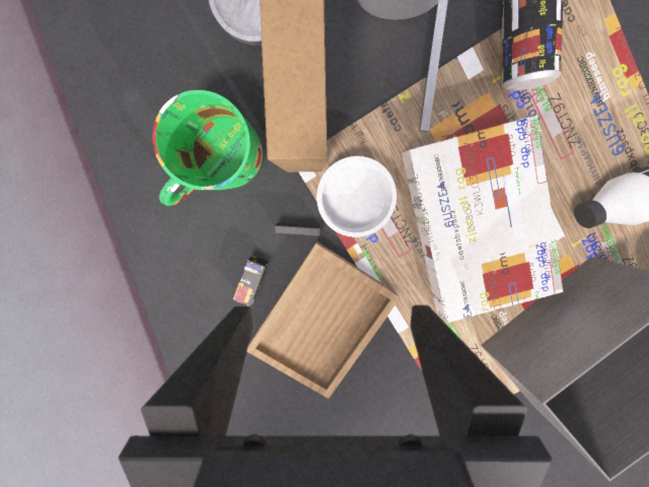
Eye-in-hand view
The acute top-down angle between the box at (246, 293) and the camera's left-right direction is 69 deg.
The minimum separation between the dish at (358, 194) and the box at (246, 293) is 88 mm.
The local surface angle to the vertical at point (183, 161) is 2 deg.
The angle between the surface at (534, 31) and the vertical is 63 deg.
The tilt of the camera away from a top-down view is 10 deg.
